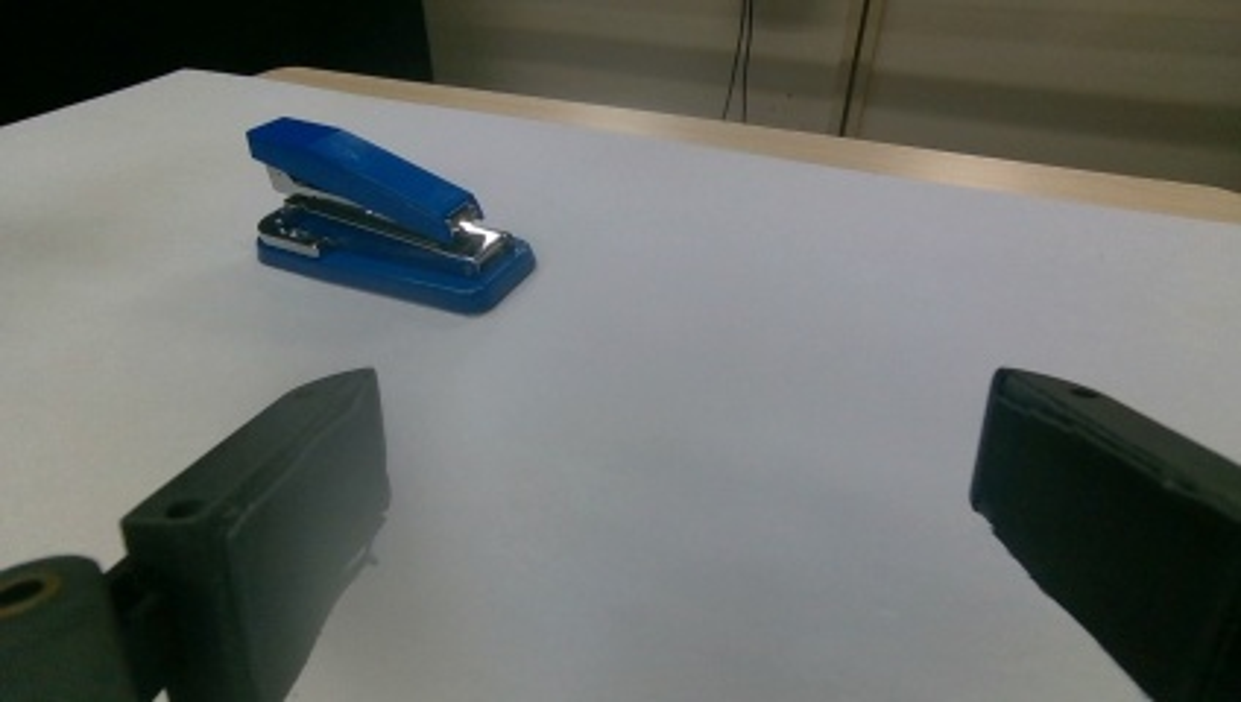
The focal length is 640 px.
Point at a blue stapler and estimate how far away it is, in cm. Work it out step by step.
Pixel: (376, 229)
Endpoints: (368, 287), (400, 159)
Apparent span = √((400 - 368)² + (287 - 159)²) = 132 px
Actual span ≈ 5.7 cm
Depth = focal length · actual span / apparent span = 640 · 5.7 / 132 = 27.6 cm
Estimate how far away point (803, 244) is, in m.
0.299
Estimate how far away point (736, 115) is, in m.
1.446
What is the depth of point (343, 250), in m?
0.288
